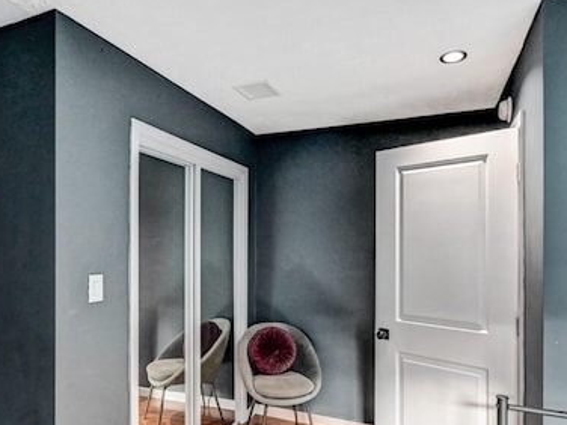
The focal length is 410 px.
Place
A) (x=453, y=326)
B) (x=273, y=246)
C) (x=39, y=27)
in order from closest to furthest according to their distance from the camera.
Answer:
(x=39, y=27), (x=453, y=326), (x=273, y=246)

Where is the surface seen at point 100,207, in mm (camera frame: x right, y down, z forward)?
(-846, -17, 1871)

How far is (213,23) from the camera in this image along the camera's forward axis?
187cm

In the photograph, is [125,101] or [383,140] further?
[383,140]

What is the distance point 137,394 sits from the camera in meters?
2.00

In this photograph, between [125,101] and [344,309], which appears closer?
[125,101]

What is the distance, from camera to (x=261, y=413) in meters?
3.31

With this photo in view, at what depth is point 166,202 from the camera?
8.09 feet

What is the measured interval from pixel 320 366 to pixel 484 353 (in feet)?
4.64

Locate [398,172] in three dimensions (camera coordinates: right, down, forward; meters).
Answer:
(0.67, -0.22, 2.46)

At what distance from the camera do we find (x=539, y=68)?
5.79 ft

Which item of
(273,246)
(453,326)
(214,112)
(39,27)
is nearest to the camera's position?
(39,27)

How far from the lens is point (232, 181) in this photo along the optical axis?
10.7 feet

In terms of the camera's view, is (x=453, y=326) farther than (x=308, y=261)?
No

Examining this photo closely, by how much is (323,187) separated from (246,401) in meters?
1.87

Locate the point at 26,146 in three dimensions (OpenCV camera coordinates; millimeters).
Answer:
(-1092, -270, 1735)

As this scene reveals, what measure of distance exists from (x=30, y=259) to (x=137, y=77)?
1060mm

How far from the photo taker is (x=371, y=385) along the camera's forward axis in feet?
10.0

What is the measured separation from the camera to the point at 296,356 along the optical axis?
3.15 m

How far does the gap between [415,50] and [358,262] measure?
159cm

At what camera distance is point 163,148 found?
7.62 ft

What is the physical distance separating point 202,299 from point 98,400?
1.05m

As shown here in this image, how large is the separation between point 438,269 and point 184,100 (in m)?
1.77
